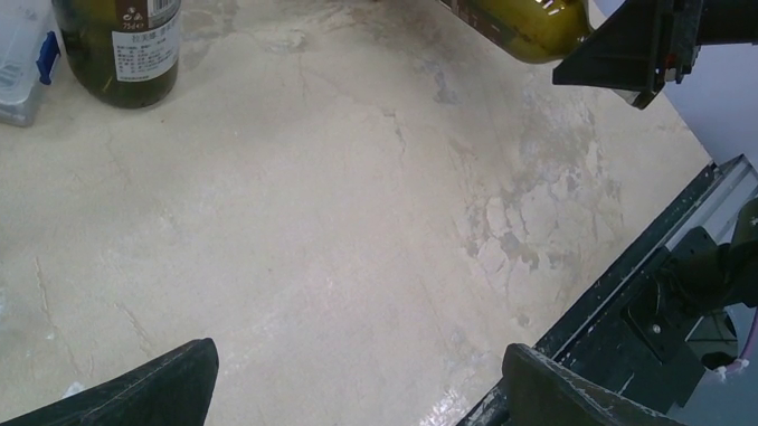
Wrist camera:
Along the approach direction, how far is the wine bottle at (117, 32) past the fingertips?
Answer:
Around 22.0 centimetres
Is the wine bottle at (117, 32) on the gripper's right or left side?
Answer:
Left
